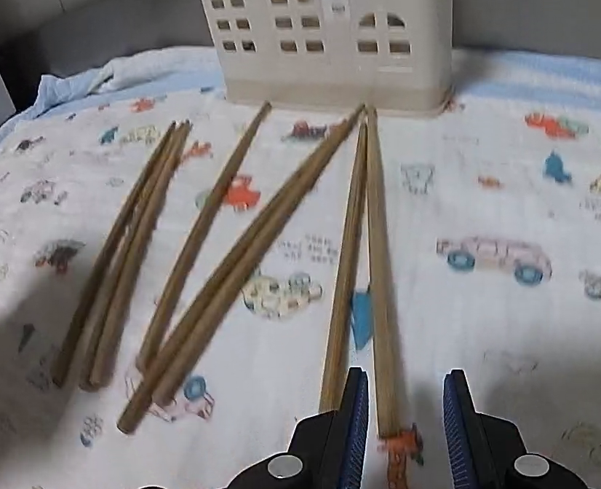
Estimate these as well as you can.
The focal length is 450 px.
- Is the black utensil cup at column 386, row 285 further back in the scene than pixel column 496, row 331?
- This image doesn't seem to have a black utensil cup in it.
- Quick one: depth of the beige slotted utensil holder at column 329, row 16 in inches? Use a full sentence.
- Along the camera's viewing axis, the beige slotted utensil holder at column 329, row 16 is 10.9 inches out.
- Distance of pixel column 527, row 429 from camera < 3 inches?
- nope
